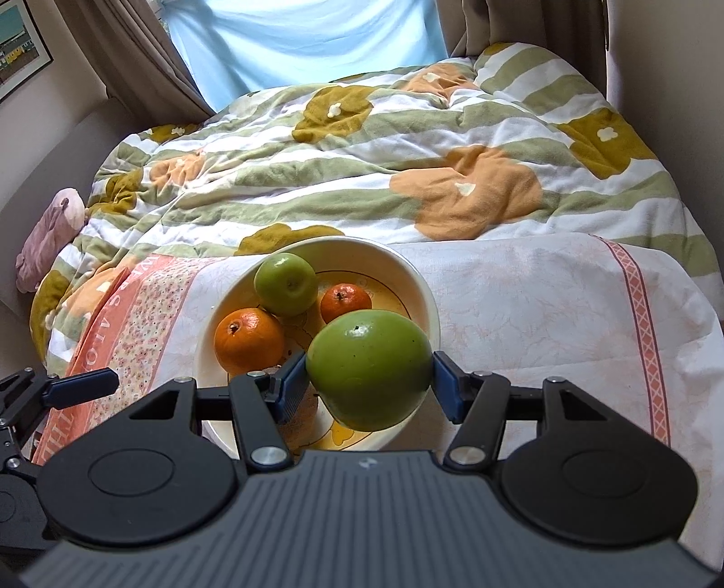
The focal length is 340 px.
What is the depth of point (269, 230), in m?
0.690
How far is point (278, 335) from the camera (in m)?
0.251
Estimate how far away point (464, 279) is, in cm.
27.6
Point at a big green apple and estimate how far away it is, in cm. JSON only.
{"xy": [370, 360], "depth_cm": 11.4}
